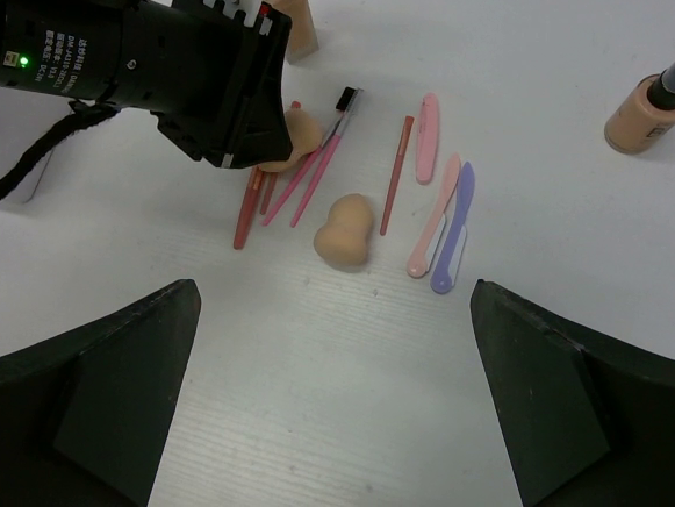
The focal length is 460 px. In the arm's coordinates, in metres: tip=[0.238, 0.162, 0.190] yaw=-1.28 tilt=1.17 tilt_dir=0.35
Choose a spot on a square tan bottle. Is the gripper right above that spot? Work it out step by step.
Square tan bottle: pixel (662, 99)
Spot straight below the gripper: (370, 335)
Gap right in the image ≈ 0.196 m
Gap up in the image ≈ 0.143 m
Image right, in the arm's axes = (cos(yaw), sin(yaw)) = (cos(-1.28), sin(-1.28)) = (0.287, -0.958)
Image up, in the arm's axes = (-sin(yaw), cos(yaw)) = (0.958, 0.287)
Move = gap right * image right + gap up * image up = 0.196 * (0.287, -0.958) + 0.143 * (0.958, 0.287) = (0.193, -0.147) m
Goal = tip + move = (0.238, 0.162) + (0.193, -0.147) = (0.431, 0.015) m
Length of the move = sqrt(0.193^2 + (-0.147)^2) = 0.243 m
Lined up (within 0.02 m)? 0.243 >= 0.02, so no
